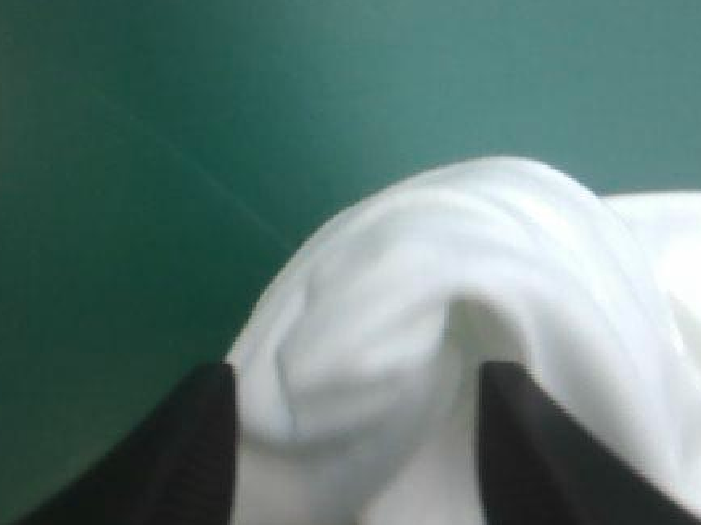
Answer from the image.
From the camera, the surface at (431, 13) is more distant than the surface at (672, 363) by 5.0 centimetres.
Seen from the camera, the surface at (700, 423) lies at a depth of 17.2 centimetres.
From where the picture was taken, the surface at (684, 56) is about 21.3 centimetres away.
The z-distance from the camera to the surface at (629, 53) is 21.4 centimetres.
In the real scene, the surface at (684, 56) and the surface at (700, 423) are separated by 10.0 centimetres, point to point.
